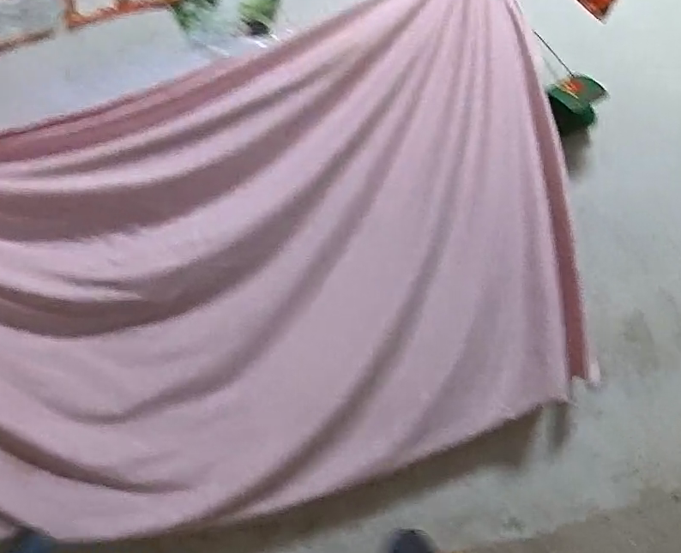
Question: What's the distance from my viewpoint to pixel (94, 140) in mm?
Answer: About 1011 millimeters.

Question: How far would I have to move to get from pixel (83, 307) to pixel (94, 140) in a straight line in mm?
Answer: About 362 millimeters.

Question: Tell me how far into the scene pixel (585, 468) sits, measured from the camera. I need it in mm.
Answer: About 1232 millimeters.

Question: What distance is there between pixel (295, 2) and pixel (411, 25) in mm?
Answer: About 267 millimeters.

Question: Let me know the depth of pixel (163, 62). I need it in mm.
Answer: About 1088 millimeters.

